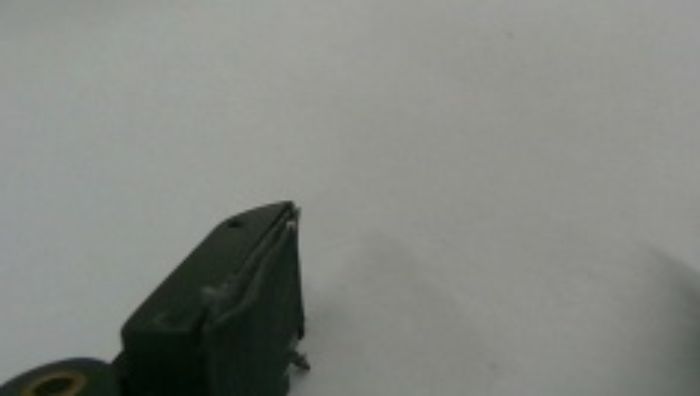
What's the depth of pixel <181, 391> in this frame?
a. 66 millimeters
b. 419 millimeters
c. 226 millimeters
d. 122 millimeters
a. 66 millimeters
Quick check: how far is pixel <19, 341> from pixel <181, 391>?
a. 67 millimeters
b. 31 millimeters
a. 67 millimeters
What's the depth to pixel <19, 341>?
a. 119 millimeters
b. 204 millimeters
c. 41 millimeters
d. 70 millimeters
a. 119 millimeters
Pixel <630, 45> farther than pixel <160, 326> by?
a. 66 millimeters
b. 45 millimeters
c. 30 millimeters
a. 66 millimeters
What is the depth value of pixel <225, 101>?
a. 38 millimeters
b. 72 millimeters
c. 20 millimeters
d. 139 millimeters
d. 139 millimeters
